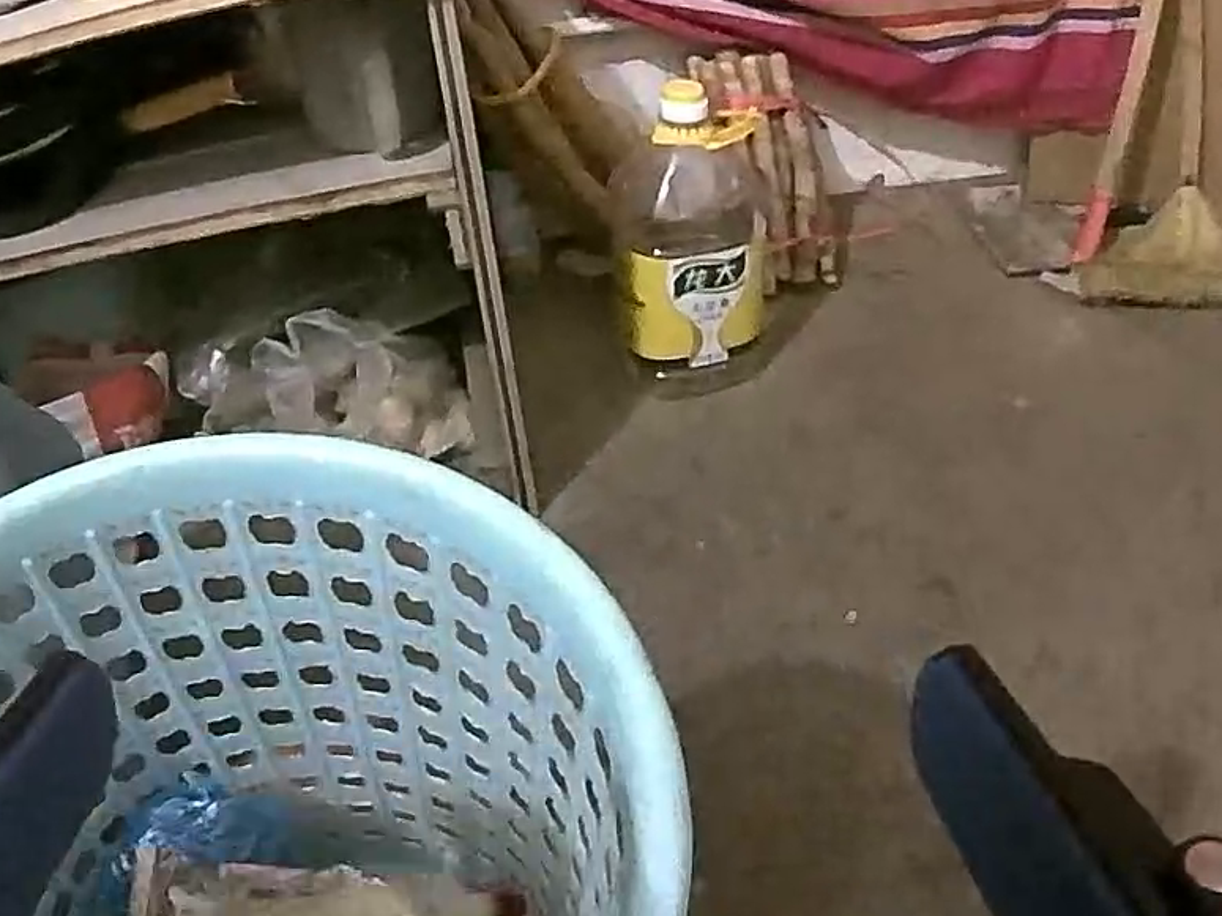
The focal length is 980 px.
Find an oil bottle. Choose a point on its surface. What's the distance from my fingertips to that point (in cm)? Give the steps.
Where the fingertips would meet: at (509, 658), depth ≈ 12.9 cm
Oil bottle: at (681, 199), depth ≈ 96.2 cm
Ahead = object depth - fingertip depth = 96.2 - 12.9 = 83.3 cm
Right of the fingertips ≈ 18.1 cm
Down from the fingertips ≈ -22.9 cm
Distance = sqrt(ahead^2 + right^2 + down^2) = sqrt(83.3^2 + 18.1^2 + (-22.9)^2) = 88.3 cm
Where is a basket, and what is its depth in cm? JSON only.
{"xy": [341, 626], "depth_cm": 32.3}
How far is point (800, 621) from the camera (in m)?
0.82
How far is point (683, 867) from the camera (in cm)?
17.7
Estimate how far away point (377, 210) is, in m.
1.05
